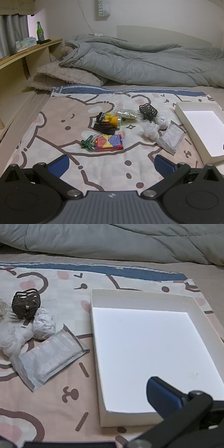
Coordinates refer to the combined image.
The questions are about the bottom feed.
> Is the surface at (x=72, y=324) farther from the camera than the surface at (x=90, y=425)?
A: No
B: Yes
B
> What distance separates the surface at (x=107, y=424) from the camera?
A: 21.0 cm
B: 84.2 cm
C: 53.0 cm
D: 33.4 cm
D
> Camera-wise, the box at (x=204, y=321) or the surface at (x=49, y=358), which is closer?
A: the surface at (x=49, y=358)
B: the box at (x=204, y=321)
A
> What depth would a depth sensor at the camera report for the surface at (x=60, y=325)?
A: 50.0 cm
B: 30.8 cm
A
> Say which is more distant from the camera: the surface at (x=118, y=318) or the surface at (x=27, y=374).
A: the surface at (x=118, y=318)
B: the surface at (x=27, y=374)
A
